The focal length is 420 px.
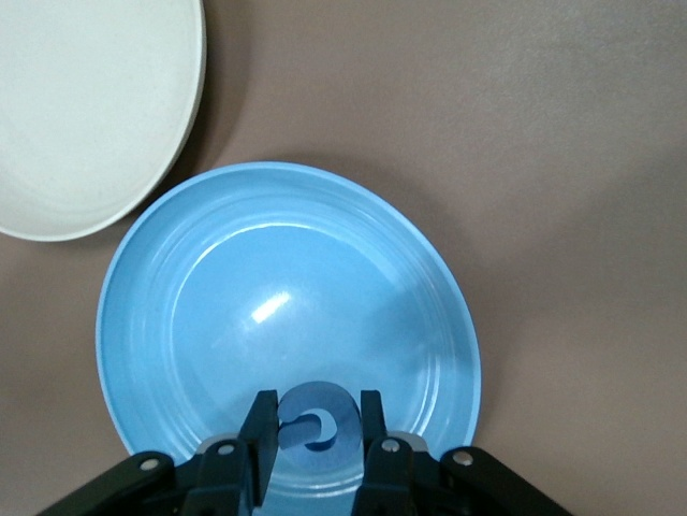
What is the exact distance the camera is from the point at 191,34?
209mm

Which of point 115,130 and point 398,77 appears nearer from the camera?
point 398,77

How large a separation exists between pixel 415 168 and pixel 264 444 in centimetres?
14.0

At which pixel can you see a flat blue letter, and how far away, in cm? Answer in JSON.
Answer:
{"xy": [313, 427], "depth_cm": 14.1}

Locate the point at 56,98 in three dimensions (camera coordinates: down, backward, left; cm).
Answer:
(-9.2, -23.6, 16.6)

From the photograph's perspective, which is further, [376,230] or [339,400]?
[376,230]

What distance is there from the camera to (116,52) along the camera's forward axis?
224 millimetres

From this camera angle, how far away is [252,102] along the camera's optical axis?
218mm

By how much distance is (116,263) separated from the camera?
0.672 feet

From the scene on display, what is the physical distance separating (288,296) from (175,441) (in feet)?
0.35

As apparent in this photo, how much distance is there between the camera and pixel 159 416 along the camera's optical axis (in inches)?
9.17

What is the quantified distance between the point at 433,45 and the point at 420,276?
10.9cm

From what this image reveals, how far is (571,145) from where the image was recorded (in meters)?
0.19

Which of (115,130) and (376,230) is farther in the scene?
(115,130)

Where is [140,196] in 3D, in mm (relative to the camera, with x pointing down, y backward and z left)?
(-30, -195, 97)

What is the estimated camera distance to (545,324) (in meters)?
0.20

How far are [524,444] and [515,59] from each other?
0.611ft

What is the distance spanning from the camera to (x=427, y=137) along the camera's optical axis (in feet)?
0.66
